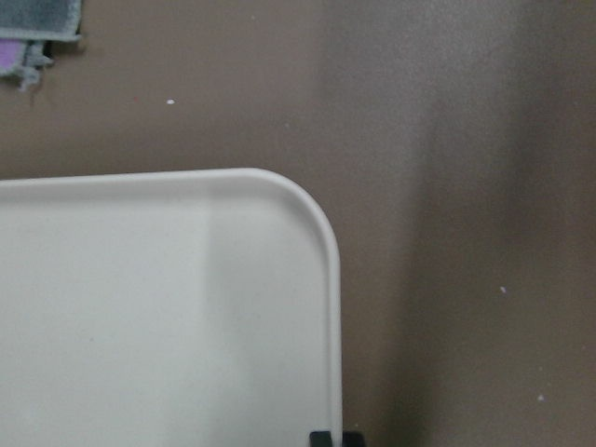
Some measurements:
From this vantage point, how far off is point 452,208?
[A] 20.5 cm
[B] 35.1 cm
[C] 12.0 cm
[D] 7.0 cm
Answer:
[A]
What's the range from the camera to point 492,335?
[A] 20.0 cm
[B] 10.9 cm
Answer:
[A]
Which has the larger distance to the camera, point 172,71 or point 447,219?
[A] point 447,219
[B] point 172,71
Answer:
[B]
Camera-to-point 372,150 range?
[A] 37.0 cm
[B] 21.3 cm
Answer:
[B]
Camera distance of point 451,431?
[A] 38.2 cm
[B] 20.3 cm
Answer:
[B]
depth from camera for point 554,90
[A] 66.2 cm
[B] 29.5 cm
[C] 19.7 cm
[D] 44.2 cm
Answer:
[C]
